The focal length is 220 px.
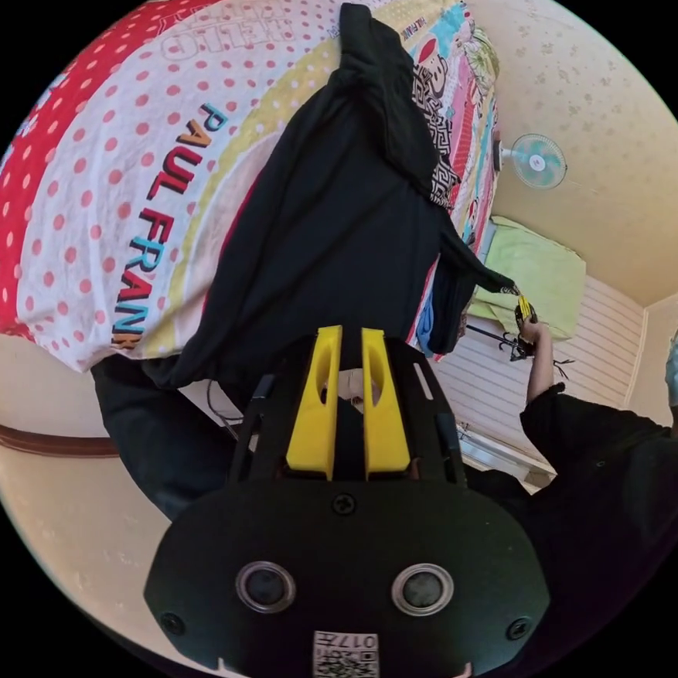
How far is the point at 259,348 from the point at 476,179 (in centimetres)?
112.9

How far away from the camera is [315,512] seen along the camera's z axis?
0.046 meters

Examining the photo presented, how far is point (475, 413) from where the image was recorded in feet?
7.921

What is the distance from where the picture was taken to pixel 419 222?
41.7 cm

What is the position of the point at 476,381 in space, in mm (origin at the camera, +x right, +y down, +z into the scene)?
(1756, 555, 2428)

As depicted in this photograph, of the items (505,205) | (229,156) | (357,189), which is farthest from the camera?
(505,205)

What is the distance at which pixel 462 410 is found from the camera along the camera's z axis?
2.524 meters

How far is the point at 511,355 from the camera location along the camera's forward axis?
2.072 meters

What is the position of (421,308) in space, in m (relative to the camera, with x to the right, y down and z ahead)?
(0.256, -0.096, 0.640)

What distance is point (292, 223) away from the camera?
204mm

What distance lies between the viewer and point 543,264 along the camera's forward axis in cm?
164.3

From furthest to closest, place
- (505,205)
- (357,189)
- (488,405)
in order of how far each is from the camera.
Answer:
(488,405) > (505,205) > (357,189)

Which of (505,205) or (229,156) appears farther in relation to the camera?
(505,205)

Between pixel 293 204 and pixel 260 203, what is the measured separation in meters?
0.039

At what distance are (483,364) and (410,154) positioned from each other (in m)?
2.767

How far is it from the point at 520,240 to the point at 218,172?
2.794 meters

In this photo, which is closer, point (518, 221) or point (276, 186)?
point (276, 186)

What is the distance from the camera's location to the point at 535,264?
1.684 meters

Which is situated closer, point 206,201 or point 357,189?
point 206,201

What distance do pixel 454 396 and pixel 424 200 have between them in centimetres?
280.1

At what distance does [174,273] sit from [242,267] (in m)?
0.059

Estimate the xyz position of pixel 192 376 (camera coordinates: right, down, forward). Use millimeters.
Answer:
(-145, 37, 188)

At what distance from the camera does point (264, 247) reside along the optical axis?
0.187 m
